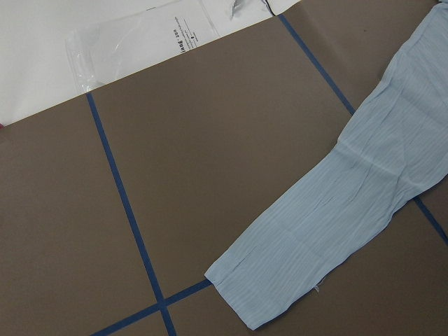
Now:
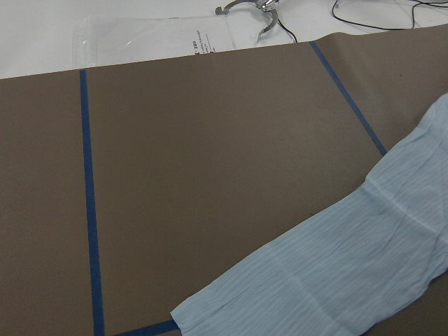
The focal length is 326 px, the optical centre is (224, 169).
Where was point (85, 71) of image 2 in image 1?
[90, 94]
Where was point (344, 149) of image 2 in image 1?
[317, 117]
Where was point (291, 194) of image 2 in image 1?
[278, 167]
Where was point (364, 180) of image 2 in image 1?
[336, 142]
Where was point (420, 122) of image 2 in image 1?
[383, 75]
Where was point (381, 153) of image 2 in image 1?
[350, 113]
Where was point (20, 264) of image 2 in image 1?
[92, 262]
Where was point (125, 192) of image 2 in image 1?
[150, 193]
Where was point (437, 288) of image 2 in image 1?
[400, 218]
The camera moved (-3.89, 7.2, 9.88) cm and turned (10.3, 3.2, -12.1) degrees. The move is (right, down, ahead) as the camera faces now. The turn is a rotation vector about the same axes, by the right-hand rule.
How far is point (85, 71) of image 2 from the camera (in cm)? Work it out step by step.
Match in image 1: (90, 94)
Lens distortion: small
Without the rotation = (90, 94) rotated by (-10.3, -3.2, 12.1) degrees = (86, 125)
Parallax in y = 125 − 71 = 54 px
Pixels from centre = 125 − 169 = -44 px
Depth = (focal length × move down − pixels from centre × move ahead) ÷ parallax = (326 × 7.2 − (-44) × 9.88) ÷ 54 = (2347.2 − (-434.72)) ÷ 54 = 2781.92 ÷ 54 = 51.5 cm
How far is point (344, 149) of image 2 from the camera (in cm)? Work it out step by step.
Match in image 1: (317, 117)
Lens distortion: small
Without the rotation = (317, 117) rotated by (-10.3, -3.2, 12.1) degrees = (300, 194)
Parallax in y = 194 − 149 = 45 px
Pixels from centre = 194 − 169 = 25 px
Depth = (focal length × move down − pixels from centre × move ahead) ÷ parallax = (326 × 7.2 − 25 × 9.88) ÷ 45 = (2347.2 − 247) ÷ 45 = 2100.2 ÷ 45 = 46.7 cm
